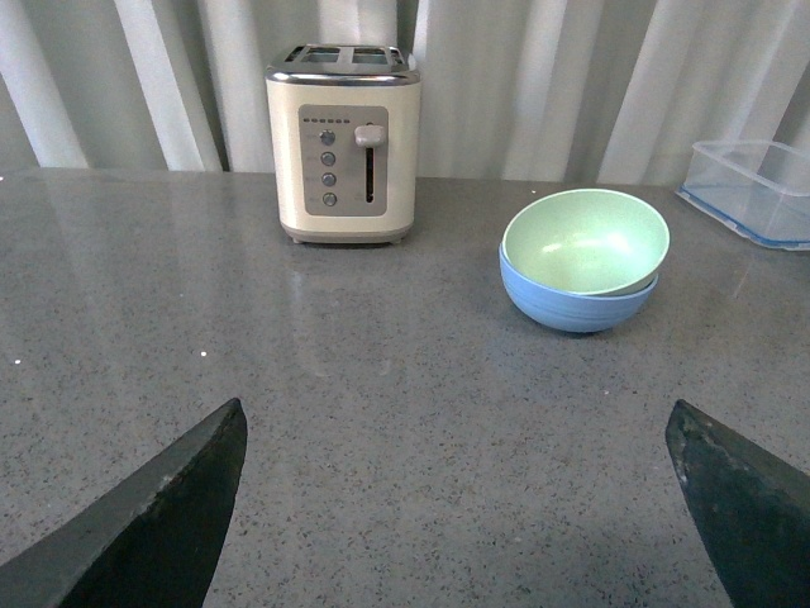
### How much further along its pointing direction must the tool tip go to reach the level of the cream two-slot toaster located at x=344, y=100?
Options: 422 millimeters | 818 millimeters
422 millimeters

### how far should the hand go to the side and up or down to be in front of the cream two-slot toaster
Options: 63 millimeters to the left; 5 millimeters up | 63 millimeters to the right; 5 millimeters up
63 millimeters to the left; 5 millimeters up

